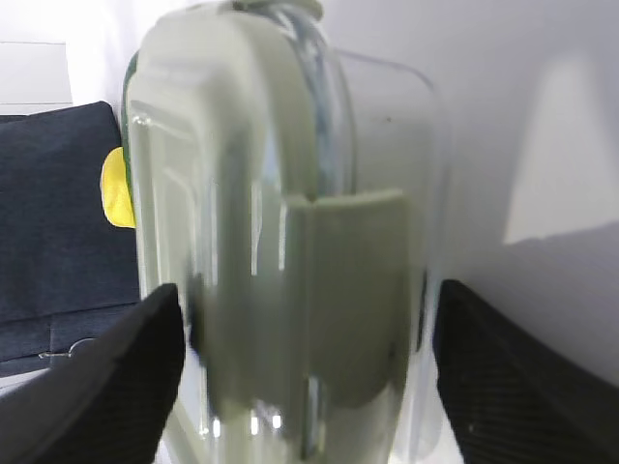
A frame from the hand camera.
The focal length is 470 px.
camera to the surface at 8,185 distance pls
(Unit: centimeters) ~38.4 cm.
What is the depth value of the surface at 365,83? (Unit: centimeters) ~14.0 cm.
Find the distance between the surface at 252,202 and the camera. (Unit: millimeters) ~82 mm.
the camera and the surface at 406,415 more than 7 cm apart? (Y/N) Y.
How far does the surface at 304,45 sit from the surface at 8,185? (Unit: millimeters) ~389 mm.
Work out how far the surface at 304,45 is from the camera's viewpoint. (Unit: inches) ~3.1 in.
